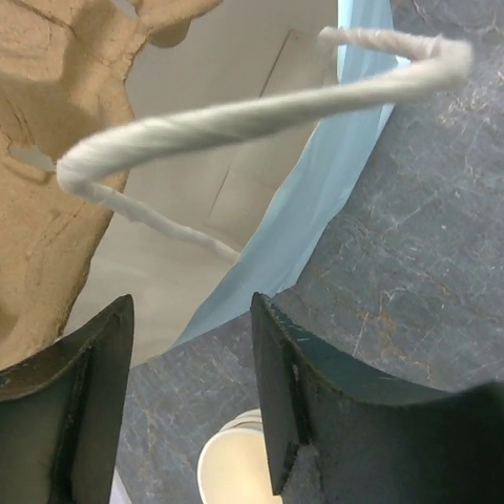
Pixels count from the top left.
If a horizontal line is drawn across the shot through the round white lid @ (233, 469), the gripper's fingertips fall above it.
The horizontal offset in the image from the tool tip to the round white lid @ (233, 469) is 1 inch right.
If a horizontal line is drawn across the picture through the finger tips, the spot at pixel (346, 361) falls below it.
